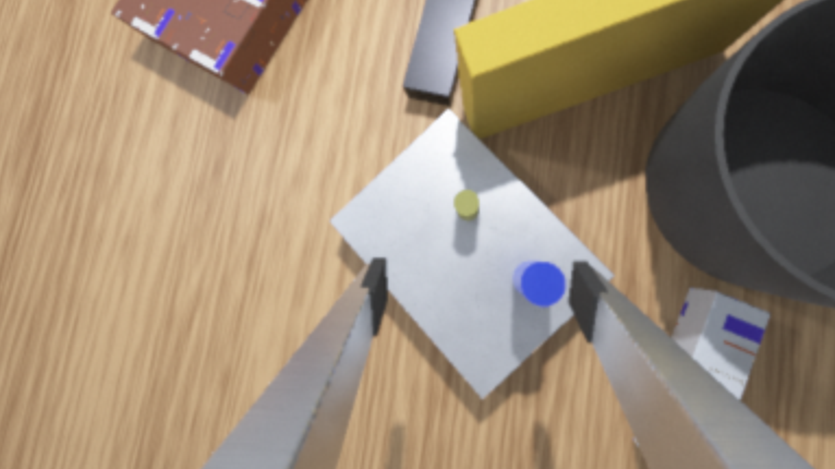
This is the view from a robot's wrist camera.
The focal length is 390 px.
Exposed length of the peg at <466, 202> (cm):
3.1
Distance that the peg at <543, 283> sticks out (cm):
5.0
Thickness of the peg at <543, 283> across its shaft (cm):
2.2
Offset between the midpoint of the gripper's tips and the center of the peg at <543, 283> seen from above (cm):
3.1
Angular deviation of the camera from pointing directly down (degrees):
10
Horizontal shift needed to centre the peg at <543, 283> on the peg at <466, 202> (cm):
5.7
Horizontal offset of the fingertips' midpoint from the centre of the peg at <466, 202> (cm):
4.0
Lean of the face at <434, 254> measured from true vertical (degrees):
90
